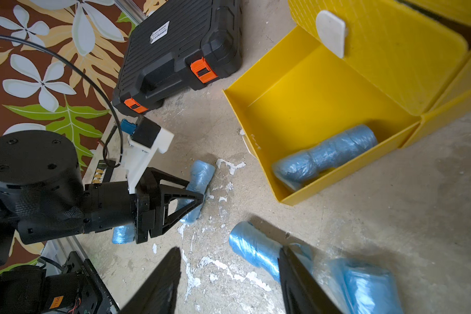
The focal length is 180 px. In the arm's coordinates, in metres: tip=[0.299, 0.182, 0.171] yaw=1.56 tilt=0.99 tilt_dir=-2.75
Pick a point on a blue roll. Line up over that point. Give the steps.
Blue roll: at (301, 166)
Spot straight below the gripper: (293, 247)
Offset right in the image ≈ 0.029 m
Offset up in the image ≈ 0.082 m
Image right, in the arm's axes = (cos(yaw), sin(yaw)) = (cos(1.56), sin(1.56)) = (0.011, 1.000)
Image up, in the arm's axes = (-sin(yaw), cos(yaw)) = (-1.000, 0.011)
Move = offset right × image right + offset up × image up = 0.029 × (0.011, 1.000) + 0.082 × (-1.000, 0.011) = (-0.082, 0.030) m
Goal = tip + move = (0.299, 0.182) + (-0.082, 0.030) = (0.217, 0.212) m
Length of the move = √((-0.082)² + 0.030²) = 0.087 m
Lined up before the move (within 0.02 m)? 0.087 ≥ 0.02, so no
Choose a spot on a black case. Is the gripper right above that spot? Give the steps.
Black case: at (202, 38)
Spot straight below the gripper: (293, 247)
Offset right in the image ≈ -0.104 m
Offset up in the image ≈ 0.329 m
Image right, in the arm's axes = (cos(yaw), sin(yaw)) = (cos(1.56), sin(1.56)) = (0.011, 1.000)
Image up, in the arm's axes = (-sin(yaw), cos(yaw)) = (-1.000, 0.011)
Move = offset right × image right + offset up × image up = -0.104 × (0.011, 1.000) + 0.329 × (-1.000, 0.011) = (-0.330, -0.100) m
Goal = tip + move = (0.299, 0.182) + (-0.330, -0.100) = (-0.031, 0.082) m
Length of the move = √((-0.330)² + (-0.100)²) = 0.345 m
Lined up (within 0.02 m)? 0.345 ≥ 0.02, so no
